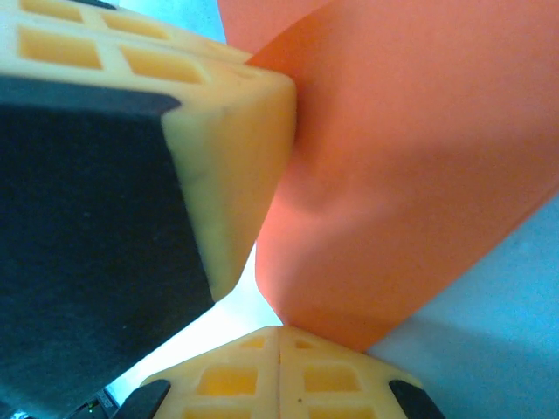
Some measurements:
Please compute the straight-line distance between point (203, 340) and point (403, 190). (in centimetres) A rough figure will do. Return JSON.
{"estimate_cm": 11}
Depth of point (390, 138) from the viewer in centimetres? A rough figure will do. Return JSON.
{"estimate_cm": 6}
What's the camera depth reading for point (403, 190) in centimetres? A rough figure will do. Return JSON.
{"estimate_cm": 6}
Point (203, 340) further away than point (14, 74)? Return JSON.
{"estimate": true}
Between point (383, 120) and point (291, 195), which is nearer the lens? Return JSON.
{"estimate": "point (383, 120)"}
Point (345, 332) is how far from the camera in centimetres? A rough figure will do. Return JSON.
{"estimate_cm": 8}
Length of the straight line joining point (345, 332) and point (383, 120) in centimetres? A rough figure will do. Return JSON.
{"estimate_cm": 5}
